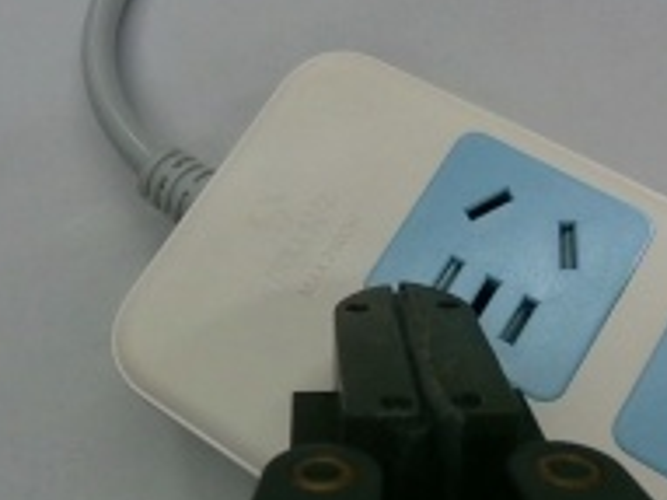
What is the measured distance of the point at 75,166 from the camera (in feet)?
0.552

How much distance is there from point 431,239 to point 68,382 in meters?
0.080

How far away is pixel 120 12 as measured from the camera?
17.7 centimetres

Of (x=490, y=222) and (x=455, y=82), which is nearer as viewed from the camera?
(x=490, y=222)

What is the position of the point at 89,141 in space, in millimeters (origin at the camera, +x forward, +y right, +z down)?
(170, -54, -24)

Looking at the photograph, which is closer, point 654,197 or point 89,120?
point 654,197

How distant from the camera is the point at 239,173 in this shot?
129 millimetres

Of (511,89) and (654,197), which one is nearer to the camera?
(654,197)

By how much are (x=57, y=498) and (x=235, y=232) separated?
0.064 m

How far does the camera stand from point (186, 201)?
5.45 inches

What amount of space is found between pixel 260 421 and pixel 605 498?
5.9 cm

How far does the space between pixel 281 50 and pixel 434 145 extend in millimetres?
61

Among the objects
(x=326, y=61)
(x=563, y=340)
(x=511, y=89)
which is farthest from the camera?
(x=511, y=89)

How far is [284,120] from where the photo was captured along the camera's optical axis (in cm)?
13.2

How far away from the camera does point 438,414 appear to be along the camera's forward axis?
7.6 cm

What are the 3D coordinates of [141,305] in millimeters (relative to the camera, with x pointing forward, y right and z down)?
(123, -31, 9)

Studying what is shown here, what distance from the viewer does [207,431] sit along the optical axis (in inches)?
4.48

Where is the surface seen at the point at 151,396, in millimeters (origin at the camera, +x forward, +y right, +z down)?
(117, -28, 23)

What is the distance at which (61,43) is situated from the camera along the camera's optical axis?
0.596 ft

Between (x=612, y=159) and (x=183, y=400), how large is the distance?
9.6 cm

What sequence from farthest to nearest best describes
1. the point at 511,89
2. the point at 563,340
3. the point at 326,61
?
the point at 511,89 > the point at 326,61 > the point at 563,340

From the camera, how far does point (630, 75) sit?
15.9 centimetres
